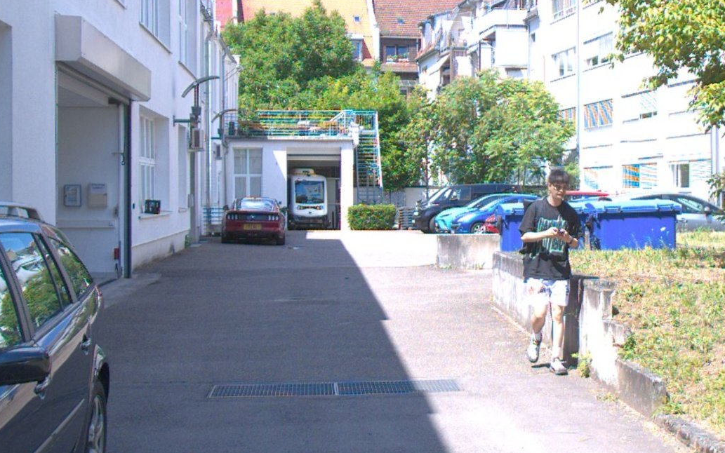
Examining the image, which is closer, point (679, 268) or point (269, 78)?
point (679, 268)

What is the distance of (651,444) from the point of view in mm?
7290

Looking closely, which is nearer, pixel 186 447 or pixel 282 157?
pixel 186 447

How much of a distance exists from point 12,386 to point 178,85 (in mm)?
25719

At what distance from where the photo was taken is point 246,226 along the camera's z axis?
34.0m

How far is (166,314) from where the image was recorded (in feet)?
50.1

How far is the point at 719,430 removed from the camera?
23.7 ft

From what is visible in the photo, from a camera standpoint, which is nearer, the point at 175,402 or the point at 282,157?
the point at 175,402

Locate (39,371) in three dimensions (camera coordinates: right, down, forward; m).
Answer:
(-1.07, 0.46, 3.87)

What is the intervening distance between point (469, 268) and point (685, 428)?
15.0 meters

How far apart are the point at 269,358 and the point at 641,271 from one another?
378 cm

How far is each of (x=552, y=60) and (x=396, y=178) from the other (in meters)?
10.9

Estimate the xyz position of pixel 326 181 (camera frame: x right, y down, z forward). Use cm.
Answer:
(-168, -203, 5319)

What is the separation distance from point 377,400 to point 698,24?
181 inches

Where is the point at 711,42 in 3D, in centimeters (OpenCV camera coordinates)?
(326, -164, 1036)

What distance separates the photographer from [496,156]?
180ft

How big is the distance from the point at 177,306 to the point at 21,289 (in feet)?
39.2

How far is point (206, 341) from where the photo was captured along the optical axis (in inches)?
494

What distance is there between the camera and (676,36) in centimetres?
1039

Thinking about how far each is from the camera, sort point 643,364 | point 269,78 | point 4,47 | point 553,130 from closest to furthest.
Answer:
1. point 643,364
2. point 4,47
3. point 553,130
4. point 269,78

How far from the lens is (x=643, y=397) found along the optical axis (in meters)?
8.27

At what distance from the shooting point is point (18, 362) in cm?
386

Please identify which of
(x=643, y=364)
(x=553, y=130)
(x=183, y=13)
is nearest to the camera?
(x=643, y=364)
